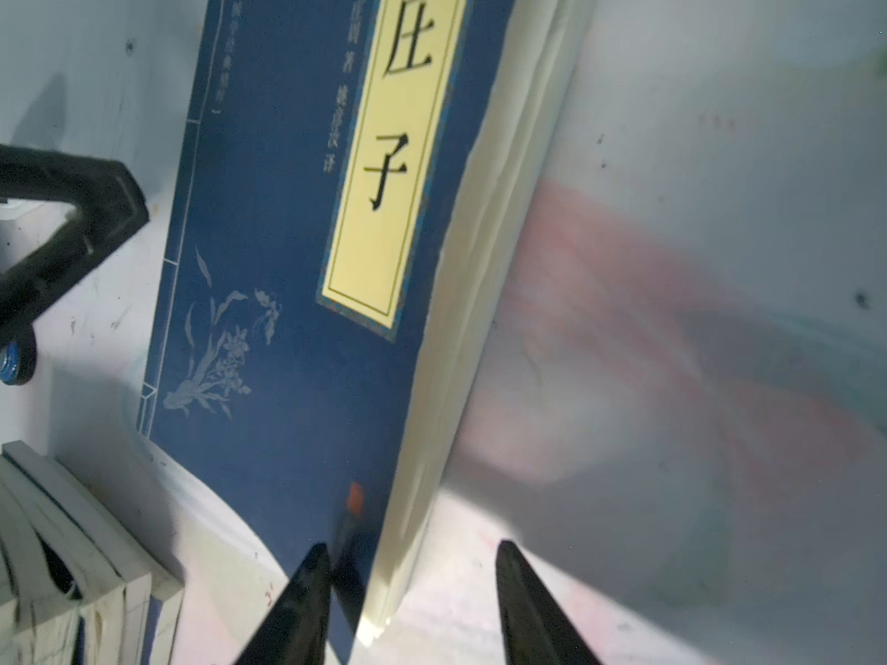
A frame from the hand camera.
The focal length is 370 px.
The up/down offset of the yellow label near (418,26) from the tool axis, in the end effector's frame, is 11.1 cm up.
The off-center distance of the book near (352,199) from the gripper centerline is 1.8 cm left.
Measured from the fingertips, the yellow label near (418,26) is 12.3 cm away.
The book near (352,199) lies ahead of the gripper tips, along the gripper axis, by 4.7 cm.
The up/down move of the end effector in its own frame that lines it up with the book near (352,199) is 7.3 cm up.
